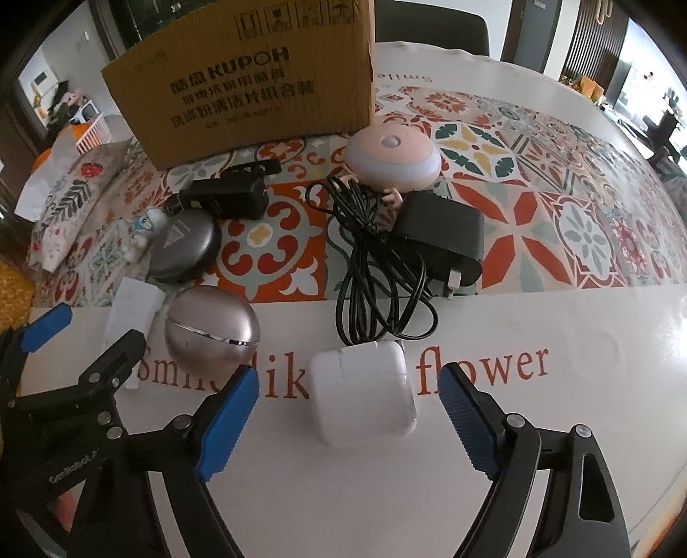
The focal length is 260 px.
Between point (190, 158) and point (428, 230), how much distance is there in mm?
238

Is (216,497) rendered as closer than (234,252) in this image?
Yes

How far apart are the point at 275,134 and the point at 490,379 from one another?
0.828 ft

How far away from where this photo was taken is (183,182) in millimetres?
208

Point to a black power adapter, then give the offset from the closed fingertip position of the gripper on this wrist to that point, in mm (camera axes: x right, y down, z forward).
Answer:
(440, 238), offset (48, -66, 1)

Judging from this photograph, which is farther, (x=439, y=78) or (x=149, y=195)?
(x=439, y=78)

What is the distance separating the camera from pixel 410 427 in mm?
99

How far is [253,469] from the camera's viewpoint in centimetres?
11.7

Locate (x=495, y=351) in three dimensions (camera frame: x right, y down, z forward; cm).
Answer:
(8.6, 3.2, 13.4)

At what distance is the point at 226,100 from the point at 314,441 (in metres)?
0.254

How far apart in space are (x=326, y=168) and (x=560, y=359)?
0.222 meters

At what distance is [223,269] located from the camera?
164 mm

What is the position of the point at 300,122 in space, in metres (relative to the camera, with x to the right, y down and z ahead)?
(-0.041, -0.151, 0.192)

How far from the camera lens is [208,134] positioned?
187 millimetres

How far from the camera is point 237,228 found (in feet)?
0.581

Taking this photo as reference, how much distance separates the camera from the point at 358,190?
0.157 metres

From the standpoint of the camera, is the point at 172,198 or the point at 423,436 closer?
the point at 423,436

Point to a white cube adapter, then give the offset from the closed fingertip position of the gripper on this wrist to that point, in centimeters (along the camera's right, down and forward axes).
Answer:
(364, 391), offset (0.6, 0.3, -2.5)

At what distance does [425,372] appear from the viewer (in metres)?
0.133
